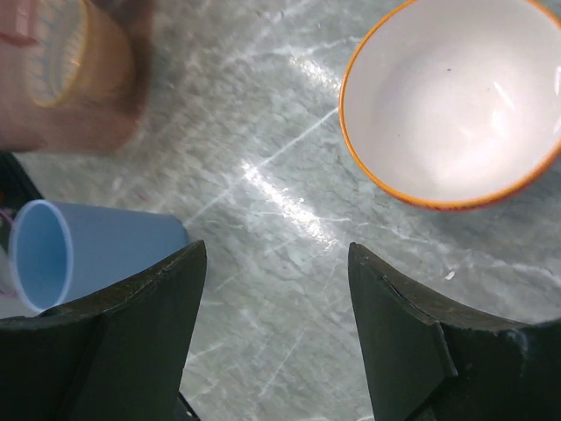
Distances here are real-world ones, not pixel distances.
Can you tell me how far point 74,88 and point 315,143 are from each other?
241 mm

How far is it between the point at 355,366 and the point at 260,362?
92mm

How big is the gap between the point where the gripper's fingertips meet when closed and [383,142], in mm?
102

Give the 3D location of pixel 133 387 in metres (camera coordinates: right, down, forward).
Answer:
(-0.037, 0.042, 0.081)

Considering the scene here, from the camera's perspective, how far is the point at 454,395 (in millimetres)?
59

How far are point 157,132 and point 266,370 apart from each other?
27.6 cm

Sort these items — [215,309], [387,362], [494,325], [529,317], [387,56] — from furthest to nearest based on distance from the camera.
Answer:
[215,309] → [529,317] → [387,56] → [387,362] → [494,325]

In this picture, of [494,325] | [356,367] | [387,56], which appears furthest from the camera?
[356,367]

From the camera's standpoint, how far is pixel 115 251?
0.279m

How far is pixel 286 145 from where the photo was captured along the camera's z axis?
0.307 m

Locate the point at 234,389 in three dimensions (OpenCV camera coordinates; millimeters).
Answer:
(-51, 177, 334)

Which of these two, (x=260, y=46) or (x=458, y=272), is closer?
(x=458, y=272)

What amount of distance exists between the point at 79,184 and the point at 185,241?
207 millimetres

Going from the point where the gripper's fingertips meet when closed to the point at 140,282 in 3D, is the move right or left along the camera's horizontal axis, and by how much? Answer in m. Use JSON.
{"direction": "left", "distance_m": 0.036}

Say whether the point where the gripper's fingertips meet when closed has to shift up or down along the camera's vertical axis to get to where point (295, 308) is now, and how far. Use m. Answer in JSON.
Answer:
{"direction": "down", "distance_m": 0.069}

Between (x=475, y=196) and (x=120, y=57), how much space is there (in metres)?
0.359

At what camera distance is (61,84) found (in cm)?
32.4

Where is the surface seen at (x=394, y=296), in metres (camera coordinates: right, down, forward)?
(0.027, 0.022, 0.086)

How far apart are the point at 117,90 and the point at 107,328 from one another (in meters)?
0.369

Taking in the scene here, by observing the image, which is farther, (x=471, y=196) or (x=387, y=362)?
(x=471, y=196)

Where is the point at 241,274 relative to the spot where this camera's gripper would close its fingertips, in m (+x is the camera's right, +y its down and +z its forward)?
(-0.038, 0.045, 0.181)

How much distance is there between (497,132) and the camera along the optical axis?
0.663 ft

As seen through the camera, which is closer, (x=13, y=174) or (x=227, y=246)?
(x=227, y=246)

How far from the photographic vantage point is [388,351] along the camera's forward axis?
0.088 metres

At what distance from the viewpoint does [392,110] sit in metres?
0.213

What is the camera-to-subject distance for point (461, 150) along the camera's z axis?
207 mm

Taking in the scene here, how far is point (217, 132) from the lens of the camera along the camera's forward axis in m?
0.344
